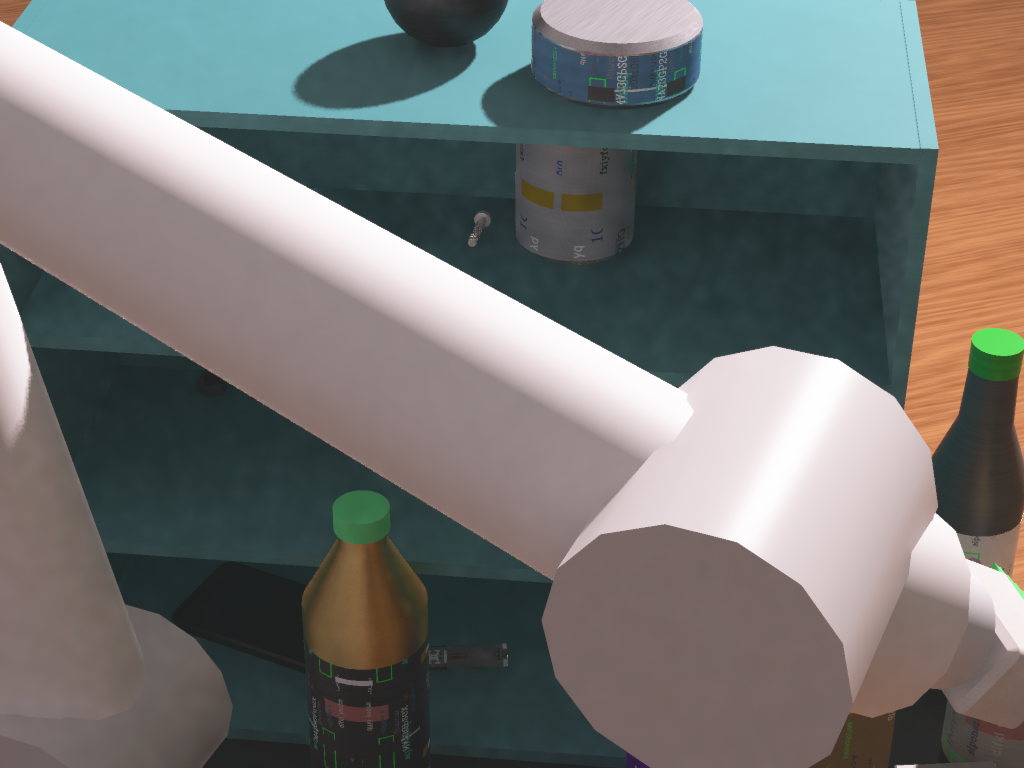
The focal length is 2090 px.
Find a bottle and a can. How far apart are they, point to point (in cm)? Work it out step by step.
Bottle: at (366, 646), depth ≈ 110.4 cm
Can: at (616, 51), depth ≈ 100.4 cm
Difference in the image plane ≈ 32.4 cm
Depth difference = 110.4 - 100.4 = 10.0 cm
Distance = √(difference in the image plane² + depth difference²) = √(32.4² + 10.0²) = 33.9 cm
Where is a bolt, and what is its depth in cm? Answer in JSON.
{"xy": [481, 223], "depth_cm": 119.0}
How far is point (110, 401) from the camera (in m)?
1.29
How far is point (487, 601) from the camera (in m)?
1.34
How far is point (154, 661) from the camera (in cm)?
108.7
